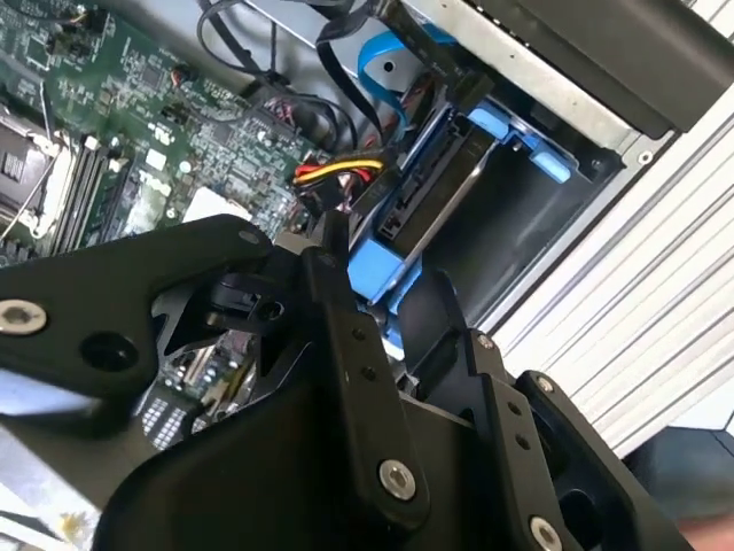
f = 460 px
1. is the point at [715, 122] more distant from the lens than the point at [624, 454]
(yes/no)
No
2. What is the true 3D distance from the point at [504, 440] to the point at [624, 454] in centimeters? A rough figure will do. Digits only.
47
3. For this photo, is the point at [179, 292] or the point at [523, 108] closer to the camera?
point at [179, 292]
